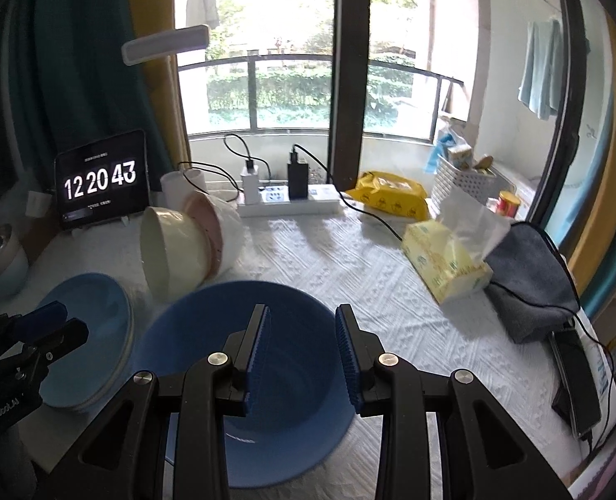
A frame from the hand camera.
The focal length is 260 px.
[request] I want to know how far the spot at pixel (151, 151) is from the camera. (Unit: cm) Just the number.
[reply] 42.2
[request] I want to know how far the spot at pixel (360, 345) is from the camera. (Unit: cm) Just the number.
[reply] 8.9
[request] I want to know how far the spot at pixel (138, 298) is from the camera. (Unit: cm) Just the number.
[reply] 28.7
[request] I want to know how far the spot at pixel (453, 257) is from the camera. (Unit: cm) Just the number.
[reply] 29.0
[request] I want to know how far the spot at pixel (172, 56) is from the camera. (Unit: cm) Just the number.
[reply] 31.3
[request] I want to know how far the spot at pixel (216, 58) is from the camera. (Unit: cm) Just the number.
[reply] 140.3
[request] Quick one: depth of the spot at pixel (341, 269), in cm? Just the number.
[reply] 35.1
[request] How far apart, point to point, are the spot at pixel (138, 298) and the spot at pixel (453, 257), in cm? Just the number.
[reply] 42.0
